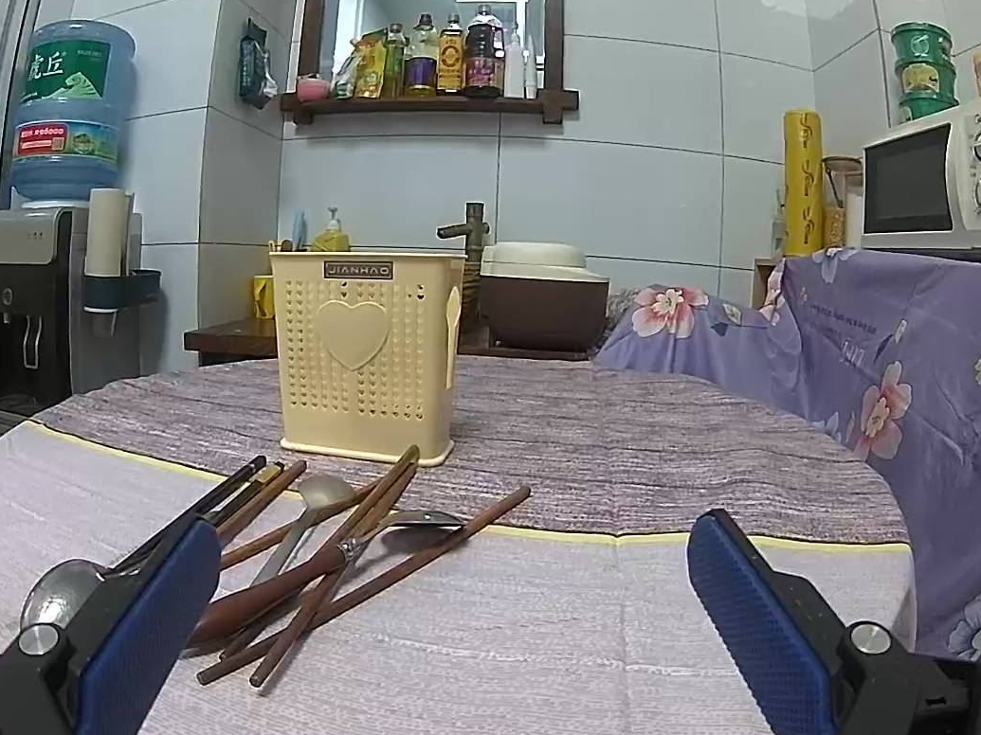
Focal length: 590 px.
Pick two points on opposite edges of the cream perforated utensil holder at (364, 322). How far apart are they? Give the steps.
Real size: about 13.5 cm
Opposite edges: (279, 358), (454, 359)
Apparent size = sqrt((454 - 279)^2 + (359 - 358)^2) = 175 px
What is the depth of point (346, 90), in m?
1.358
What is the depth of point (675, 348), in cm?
94.3
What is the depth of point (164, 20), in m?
1.073
